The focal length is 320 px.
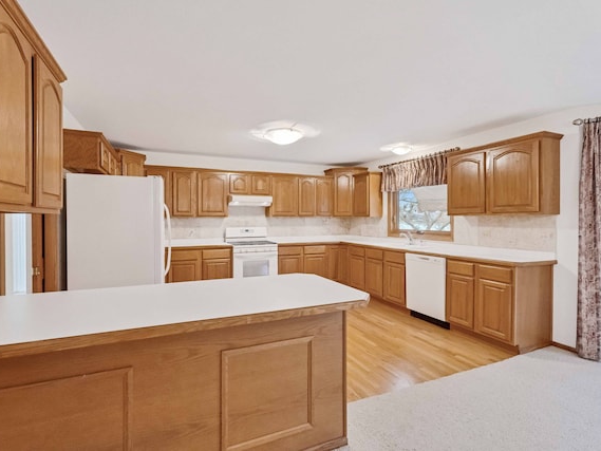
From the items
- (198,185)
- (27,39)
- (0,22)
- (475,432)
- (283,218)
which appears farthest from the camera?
(283,218)

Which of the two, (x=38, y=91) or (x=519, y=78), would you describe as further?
(x=519, y=78)

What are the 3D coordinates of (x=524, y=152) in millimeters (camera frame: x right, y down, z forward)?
(2184, -714, 3224)

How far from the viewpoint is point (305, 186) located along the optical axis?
5.74 m

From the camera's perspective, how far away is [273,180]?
547cm

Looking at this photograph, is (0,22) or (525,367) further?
(525,367)

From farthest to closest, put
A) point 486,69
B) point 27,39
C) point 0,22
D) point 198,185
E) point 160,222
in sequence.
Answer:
point 198,185, point 160,222, point 486,69, point 27,39, point 0,22

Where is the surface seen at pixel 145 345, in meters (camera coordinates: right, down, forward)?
(-0.65, 0.50, 1.32)

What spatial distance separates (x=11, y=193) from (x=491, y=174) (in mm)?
3920

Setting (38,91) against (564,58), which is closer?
(38,91)

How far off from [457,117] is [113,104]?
336 centimetres

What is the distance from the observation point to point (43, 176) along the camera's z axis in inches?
56.9

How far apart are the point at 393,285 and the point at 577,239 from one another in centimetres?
205

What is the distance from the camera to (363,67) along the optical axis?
7.37 feet

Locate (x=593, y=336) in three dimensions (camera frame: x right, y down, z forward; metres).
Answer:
(2.56, 0.97, 2.92)

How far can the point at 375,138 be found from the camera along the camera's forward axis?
425 cm

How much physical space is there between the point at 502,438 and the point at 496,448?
106 mm

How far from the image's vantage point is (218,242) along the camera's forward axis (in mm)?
5208

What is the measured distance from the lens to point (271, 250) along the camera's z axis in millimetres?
5049

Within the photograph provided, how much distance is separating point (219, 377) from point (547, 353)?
10.5 feet

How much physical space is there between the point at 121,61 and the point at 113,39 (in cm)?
28

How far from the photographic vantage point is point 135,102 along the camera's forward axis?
285 cm

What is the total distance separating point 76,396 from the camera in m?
1.22
